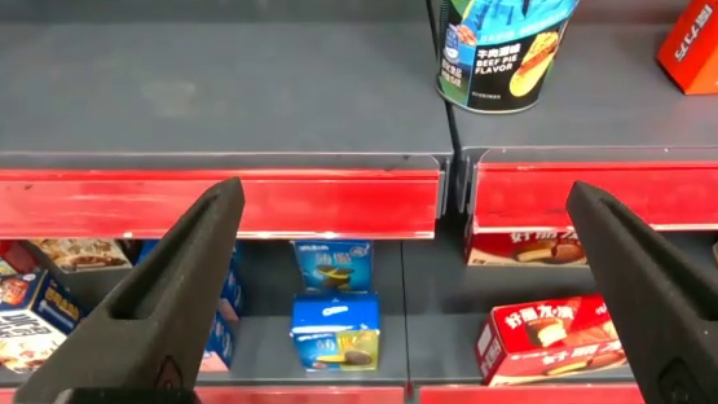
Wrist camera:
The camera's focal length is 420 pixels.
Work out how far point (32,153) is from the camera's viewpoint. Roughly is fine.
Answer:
~24 cm
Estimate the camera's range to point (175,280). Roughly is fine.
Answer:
~8 cm
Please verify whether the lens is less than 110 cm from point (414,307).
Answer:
Yes
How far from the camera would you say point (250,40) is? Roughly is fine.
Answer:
~31 cm
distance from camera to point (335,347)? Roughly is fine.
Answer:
~50 cm
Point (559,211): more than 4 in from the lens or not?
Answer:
Yes
